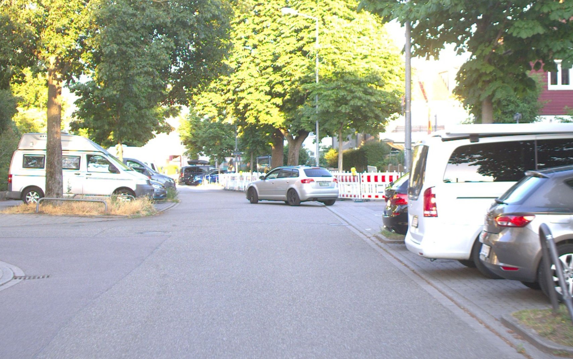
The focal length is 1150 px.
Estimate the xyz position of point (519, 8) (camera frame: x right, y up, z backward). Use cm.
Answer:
(481, 350, -2378)

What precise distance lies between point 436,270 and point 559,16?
21.8ft

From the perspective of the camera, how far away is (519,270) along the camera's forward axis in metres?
11.7

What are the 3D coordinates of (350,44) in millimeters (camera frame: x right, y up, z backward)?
(2986, 6271, -54092)

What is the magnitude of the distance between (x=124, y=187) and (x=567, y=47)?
2051cm

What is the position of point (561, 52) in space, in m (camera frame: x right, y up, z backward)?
(4.98, 2.28, -20.84)

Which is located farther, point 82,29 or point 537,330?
point 82,29

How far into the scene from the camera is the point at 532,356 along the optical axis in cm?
911

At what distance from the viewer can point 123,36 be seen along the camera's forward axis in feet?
101

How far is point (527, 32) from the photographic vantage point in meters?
20.5

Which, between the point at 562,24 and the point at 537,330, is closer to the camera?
the point at 537,330

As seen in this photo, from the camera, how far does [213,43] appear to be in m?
37.6

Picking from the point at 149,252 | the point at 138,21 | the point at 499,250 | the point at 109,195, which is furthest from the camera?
the point at 109,195

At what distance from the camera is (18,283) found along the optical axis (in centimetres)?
1549

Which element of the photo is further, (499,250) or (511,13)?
(511,13)

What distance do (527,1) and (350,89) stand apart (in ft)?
106

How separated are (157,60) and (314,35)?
34061mm

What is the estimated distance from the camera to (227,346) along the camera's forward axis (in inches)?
372

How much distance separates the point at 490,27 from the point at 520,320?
12.5m

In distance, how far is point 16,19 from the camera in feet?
101

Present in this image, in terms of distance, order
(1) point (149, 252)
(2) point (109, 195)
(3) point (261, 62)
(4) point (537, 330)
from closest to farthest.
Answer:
1. (4) point (537, 330)
2. (1) point (149, 252)
3. (2) point (109, 195)
4. (3) point (261, 62)

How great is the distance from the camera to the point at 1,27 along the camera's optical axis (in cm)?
3286

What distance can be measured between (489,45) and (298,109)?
48.0 metres
